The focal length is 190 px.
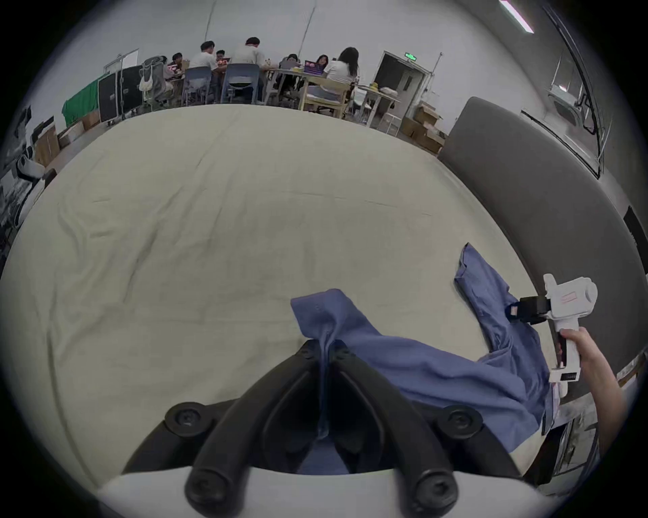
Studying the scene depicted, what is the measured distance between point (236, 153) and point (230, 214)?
0.209m

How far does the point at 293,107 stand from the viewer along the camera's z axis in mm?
2792

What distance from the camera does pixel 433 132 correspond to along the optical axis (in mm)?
3616

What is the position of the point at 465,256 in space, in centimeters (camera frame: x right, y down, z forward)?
(29.9, -0.8, 33.7)

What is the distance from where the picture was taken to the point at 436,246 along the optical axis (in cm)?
33.4

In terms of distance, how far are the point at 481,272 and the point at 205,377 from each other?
0.481 meters

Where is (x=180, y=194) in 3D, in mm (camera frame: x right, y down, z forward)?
(-233, -107, 244)

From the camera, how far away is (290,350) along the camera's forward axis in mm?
166

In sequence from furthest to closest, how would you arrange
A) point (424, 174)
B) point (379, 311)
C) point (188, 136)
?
point (424, 174) → point (188, 136) → point (379, 311)

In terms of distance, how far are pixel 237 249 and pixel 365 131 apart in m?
0.864

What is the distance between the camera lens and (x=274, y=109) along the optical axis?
27.30 inches

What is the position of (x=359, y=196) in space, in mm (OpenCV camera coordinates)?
(69, -124, 356)

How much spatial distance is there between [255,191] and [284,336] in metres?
0.230

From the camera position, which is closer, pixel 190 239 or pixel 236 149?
pixel 190 239

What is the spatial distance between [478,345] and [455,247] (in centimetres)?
21.5

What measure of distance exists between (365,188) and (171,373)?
43.2 centimetres

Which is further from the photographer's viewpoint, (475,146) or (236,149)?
(475,146)

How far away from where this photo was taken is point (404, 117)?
4.382m

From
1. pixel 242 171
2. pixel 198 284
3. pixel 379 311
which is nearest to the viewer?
pixel 198 284

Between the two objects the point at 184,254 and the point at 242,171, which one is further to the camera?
the point at 242,171

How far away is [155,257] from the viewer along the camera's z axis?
0.175 meters

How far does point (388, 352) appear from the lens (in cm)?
15.5

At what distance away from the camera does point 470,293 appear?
0.269m
